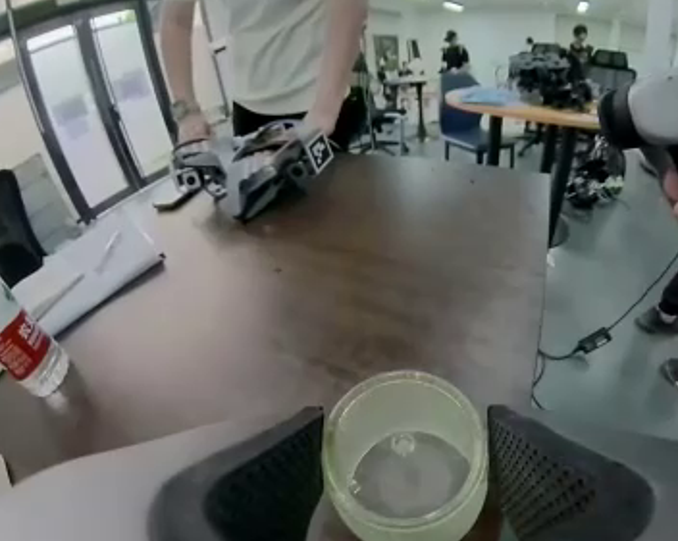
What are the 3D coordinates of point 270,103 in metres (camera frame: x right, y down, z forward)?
(-0.185, -0.416, 0.683)

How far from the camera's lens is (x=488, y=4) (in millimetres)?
3084

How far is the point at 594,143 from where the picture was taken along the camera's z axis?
5.576 feet

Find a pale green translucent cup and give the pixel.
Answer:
(403,464)

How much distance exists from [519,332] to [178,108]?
28.71 inches

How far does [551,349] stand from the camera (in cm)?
97.2

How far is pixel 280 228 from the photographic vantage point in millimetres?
402

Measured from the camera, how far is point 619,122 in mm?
67

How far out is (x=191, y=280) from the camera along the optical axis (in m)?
0.35

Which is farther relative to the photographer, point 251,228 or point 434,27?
point 434,27

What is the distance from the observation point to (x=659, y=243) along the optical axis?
122.1cm

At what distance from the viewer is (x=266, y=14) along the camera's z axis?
0.53 metres

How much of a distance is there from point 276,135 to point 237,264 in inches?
8.63

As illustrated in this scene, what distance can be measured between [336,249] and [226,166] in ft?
0.79

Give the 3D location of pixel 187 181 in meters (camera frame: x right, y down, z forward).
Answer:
(-0.270, -0.152, 0.493)

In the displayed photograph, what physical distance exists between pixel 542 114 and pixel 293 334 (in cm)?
114.3

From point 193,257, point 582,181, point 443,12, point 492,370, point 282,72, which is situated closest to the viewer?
point 492,370

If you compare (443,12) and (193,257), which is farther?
(443,12)
